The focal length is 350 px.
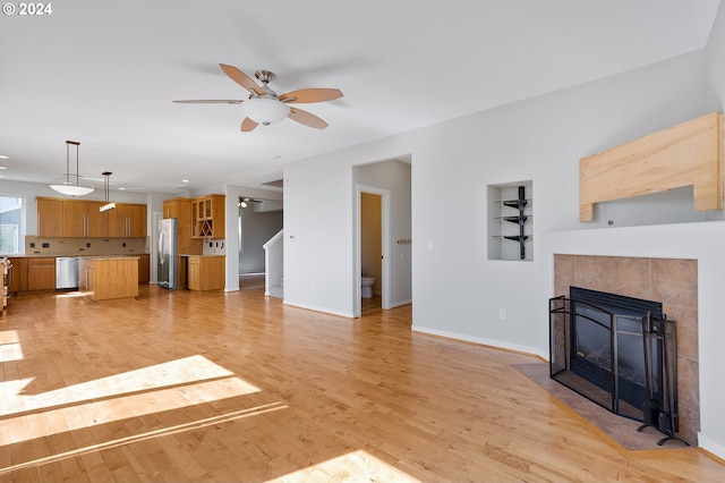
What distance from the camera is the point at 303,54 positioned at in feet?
9.05

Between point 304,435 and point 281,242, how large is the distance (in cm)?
654

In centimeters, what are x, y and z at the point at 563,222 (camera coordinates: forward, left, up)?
(343, -195, 18)

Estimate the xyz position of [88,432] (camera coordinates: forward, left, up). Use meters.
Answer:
(2.22, 1.72, -1.20)

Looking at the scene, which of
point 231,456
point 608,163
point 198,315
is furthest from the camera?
point 198,315

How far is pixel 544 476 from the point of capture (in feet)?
5.86

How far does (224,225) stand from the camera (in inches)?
336

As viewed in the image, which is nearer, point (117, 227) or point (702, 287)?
point (702, 287)

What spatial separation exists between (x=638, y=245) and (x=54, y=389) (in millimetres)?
4560

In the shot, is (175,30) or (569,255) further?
(569,255)

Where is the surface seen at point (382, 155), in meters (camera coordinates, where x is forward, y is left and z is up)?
(5.07, -0.28, 1.22)

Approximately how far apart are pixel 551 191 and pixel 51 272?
1045 centimetres

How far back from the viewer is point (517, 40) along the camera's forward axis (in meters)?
2.61

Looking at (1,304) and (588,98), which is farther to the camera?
(1,304)

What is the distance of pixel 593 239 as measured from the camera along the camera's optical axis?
9.34ft

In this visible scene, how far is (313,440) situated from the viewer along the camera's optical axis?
213 cm

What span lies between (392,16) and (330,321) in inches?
159

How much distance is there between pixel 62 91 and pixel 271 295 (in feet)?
17.0

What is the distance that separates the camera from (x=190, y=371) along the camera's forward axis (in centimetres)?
326

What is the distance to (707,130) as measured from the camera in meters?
2.22

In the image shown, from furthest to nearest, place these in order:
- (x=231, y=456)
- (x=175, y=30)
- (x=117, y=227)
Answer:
(x=117, y=227) → (x=175, y=30) → (x=231, y=456)

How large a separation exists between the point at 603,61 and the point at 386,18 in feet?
6.35

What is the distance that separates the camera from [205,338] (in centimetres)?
437
